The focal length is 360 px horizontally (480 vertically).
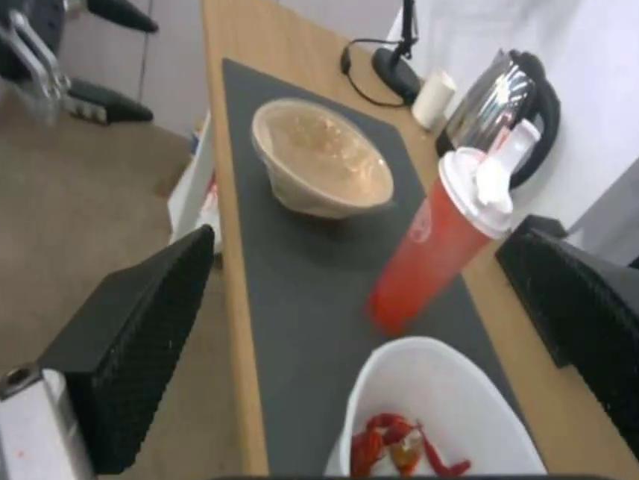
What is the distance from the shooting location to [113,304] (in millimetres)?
84

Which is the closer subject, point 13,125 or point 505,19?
point 505,19

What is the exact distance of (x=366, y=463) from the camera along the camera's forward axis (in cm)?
33.7

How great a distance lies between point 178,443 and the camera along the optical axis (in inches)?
40.56

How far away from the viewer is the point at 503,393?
0.521m

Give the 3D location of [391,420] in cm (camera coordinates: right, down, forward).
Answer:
(7.6, 14.3, 37.9)

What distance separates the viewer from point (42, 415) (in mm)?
63

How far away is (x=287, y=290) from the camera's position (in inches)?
16.96

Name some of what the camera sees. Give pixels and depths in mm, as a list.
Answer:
- red cup [431, 246]: 387 mm

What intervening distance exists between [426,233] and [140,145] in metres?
1.431

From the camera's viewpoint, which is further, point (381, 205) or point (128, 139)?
point (128, 139)

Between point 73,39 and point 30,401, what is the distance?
1.641m

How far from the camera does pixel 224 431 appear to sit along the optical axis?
1097 millimetres

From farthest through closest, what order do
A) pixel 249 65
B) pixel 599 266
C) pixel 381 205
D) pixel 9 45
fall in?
1. pixel 249 65
2. pixel 381 205
3. pixel 9 45
4. pixel 599 266

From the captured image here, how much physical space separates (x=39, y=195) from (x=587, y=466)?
1.509 m

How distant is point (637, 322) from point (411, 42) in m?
0.952

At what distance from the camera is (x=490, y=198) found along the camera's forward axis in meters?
0.331

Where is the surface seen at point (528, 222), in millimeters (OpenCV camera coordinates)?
(404, -27, 679)
